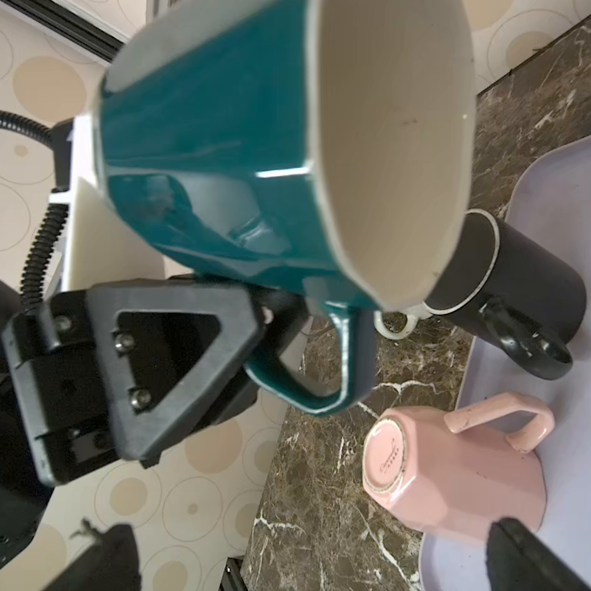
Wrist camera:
In standard image coordinates, is the x value of the pink mug seen at column 455, row 475 greater than half the image width? Answer in JSON.

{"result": "yes"}

Discarding the one that sits higher in the picture, which of the black mug seen at column 507, row 291 or the pink mug seen at column 455, row 475 is kept? Answer in JSON.

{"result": "the pink mug"}

